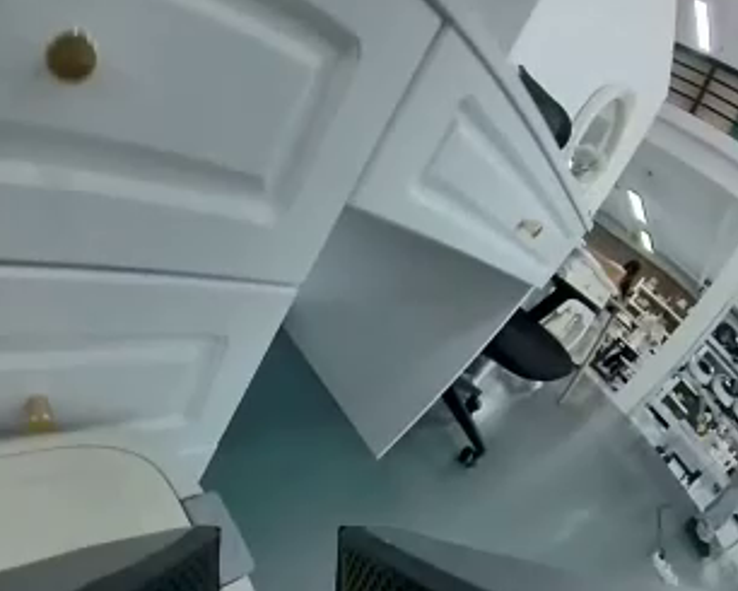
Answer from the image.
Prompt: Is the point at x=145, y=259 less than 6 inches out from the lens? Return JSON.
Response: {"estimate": false}

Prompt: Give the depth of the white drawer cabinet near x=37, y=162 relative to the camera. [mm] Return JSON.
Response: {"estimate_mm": 123}

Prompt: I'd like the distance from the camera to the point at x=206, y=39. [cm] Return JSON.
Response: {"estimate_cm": 14.7}

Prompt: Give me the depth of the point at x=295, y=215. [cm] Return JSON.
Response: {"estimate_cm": 25.3}

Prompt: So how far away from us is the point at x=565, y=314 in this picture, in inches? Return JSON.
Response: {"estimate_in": 85.5}

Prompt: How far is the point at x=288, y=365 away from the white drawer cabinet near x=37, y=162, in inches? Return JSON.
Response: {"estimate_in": 40.4}

